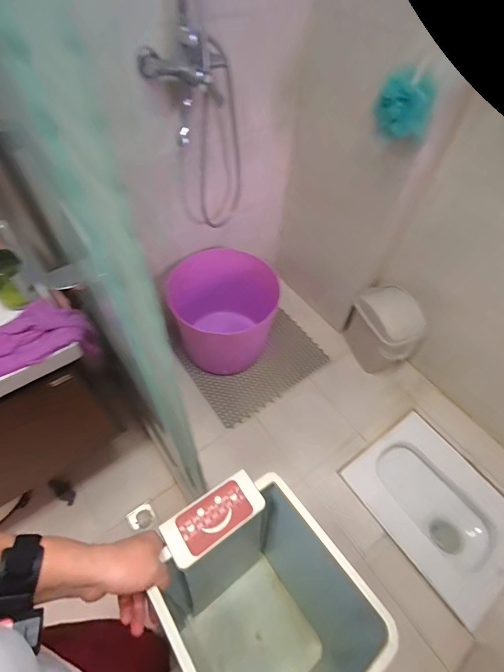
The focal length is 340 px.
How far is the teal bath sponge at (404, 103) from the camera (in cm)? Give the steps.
Edge pixels: (405, 66), (405, 141)
Physical span ≈ 19.5 cm
Apparent span = 141 − 66 = 75 px
Distance = focal length × physical span / apparent span = 340 × 19.5 / 75 = 88.4 cm
